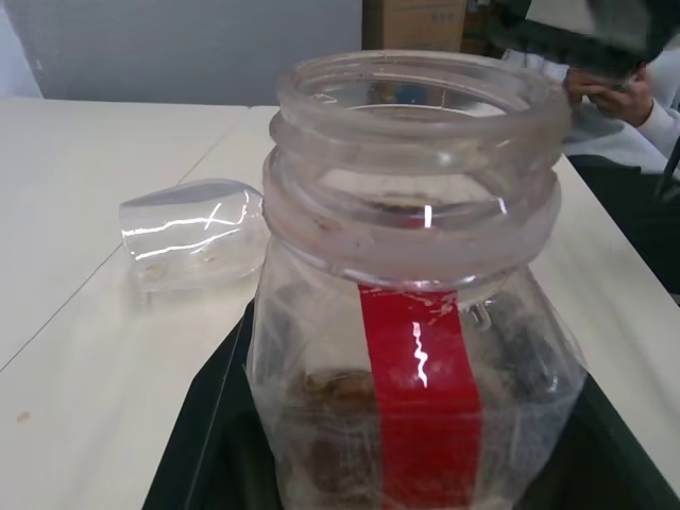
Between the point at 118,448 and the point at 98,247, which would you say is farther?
the point at 98,247

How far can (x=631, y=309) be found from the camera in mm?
277

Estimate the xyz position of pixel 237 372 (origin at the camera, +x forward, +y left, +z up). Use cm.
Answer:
(6.7, 1.7, -1.9)

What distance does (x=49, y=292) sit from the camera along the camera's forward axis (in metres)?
0.297

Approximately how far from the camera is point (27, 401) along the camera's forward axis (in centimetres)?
22.6

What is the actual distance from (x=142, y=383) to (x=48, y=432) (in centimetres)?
4.8

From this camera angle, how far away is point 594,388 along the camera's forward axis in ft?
0.222

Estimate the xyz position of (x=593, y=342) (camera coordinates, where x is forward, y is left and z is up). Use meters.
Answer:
(0.254, -0.153, -0.055)

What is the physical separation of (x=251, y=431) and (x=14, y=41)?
0.989 metres

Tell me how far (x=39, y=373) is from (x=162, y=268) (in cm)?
9.1

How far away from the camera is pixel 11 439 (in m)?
0.208

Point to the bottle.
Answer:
(413, 351)

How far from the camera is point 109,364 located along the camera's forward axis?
9.65 inches

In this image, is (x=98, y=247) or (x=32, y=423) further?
(x=98, y=247)

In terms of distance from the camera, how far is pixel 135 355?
0.250 metres

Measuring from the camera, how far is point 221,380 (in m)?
0.066

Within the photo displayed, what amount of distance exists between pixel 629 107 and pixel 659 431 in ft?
2.951

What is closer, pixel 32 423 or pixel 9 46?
pixel 32 423
